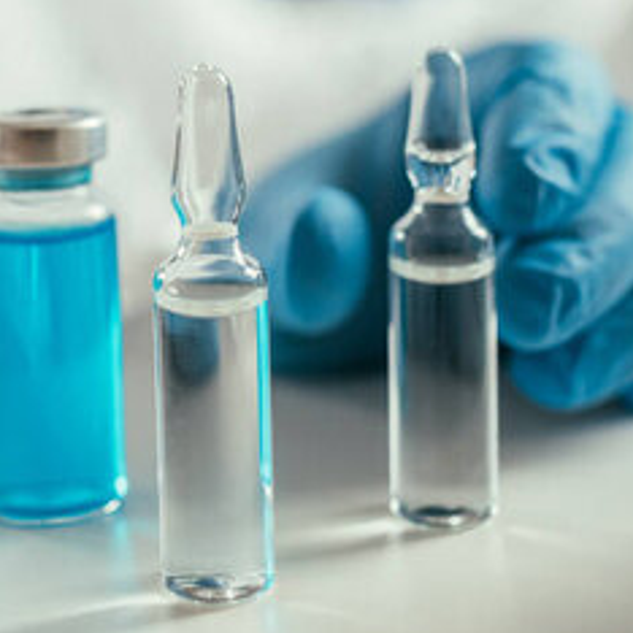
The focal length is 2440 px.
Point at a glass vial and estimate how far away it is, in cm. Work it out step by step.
Position in the image: (215, 369)
Edge pixels: (204, 66), (215, 601)
Span in pixels = sqrt((215 - 204)**2 + (601 - 66)**2) = 535 px
Actual span ~ 8.1 cm
Depth = focal length * actual span / span in pixels = 2440 * 8.1 / 535 = 36.9 cm
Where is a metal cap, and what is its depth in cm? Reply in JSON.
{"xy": [39, 139], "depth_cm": 38.6}
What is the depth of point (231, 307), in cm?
36.9
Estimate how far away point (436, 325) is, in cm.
39.2
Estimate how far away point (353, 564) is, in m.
0.380
